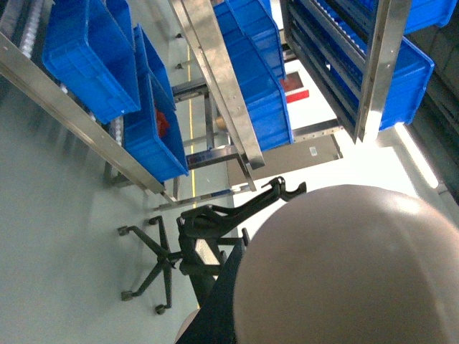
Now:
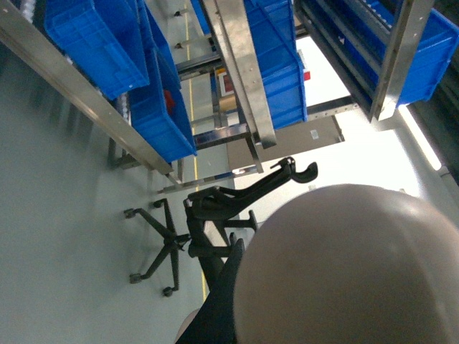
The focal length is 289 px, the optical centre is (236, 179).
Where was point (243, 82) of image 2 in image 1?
[228, 108]
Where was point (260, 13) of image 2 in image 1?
[247, 42]
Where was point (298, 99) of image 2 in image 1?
[284, 123]
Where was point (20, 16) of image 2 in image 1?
[18, 51]
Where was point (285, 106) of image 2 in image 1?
[271, 129]
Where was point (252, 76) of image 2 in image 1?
[236, 103]
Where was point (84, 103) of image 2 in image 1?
[78, 127]
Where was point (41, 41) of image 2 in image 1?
[38, 73]
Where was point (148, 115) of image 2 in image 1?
[140, 138]
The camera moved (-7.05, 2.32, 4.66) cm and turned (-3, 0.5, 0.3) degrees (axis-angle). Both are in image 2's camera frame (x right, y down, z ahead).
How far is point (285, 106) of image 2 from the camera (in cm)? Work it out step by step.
In image 1: (271, 129)
Lens distortion: small
With the camera's turn undone = (271, 129) rotated by (3, -0.5, -0.3) degrees = (268, 113)
Parallax in x = 268 − 285 = -17 px
Pixels from centre = 268 − 236 = 32 px
Depth = (focal length × move right − pixels from centre × move ahead) ÷ parallax = (289 × (-7.05) − 32 × 4.66) ÷ (-17) = (-2037.45 − 149.12) ÷ (-17) = -2186.57 ÷ (-17) = 128.6 cm
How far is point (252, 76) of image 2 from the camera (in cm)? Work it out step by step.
In image 1: (236, 103)
Lens distortion: small
With the camera's turn undone = (236, 103) rotated by (3, -0.5, -0.3) degrees = (233, 87)
Parallax in x = 233 − 252 = -19 px
Pixels from centre = 233 − 236 = -3 px
Depth = (focal length × move right − pixels from centre × move ahead) ÷ parallax = (289 × (-7.05) − (-3) × 4.66) ÷ (-19) = (-2037.45 − (-13.98)) ÷ (-19) = -2023.47 ÷ (-19) = 106.5 cm
